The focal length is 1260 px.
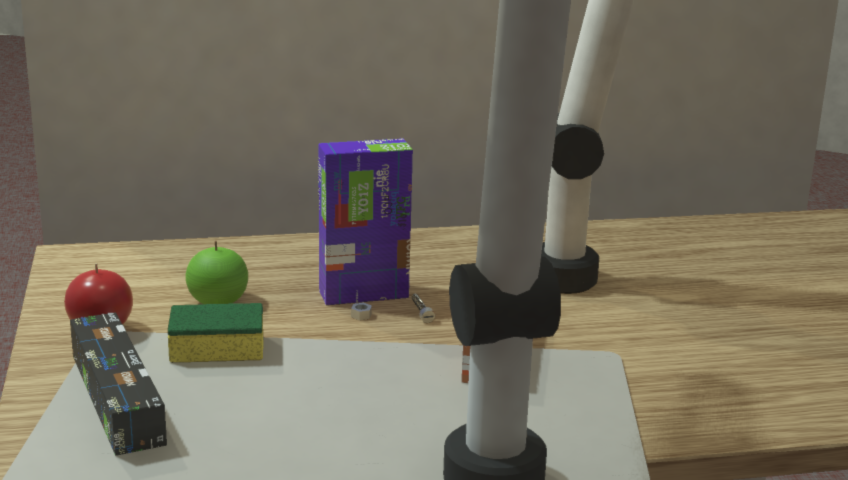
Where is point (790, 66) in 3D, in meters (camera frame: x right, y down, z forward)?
(0.501, -0.237, 1.718)

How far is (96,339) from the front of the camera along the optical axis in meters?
1.14

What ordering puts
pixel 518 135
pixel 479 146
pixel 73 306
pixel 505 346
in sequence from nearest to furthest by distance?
1. pixel 518 135
2. pixel 505 346
3. pixel 73 306
4. pixel 479 146

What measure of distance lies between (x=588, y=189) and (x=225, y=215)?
1.742ft

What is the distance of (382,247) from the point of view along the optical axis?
1306mm

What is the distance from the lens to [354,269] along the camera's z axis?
130.7cm

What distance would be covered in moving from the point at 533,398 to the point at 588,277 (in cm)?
25.4

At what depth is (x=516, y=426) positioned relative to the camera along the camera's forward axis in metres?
0.97

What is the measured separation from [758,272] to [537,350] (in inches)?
13.54

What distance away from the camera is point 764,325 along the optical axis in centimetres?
130.0

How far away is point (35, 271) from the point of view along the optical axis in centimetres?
137.4

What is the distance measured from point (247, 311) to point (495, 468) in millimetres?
350

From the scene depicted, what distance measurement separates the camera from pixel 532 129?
86.0cm

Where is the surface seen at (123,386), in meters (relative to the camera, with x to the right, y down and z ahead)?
(-0.252, 0.123, 1.056)

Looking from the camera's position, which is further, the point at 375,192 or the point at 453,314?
the point at 375,192

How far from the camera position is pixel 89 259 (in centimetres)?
140.9

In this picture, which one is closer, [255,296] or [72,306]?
[72,306]
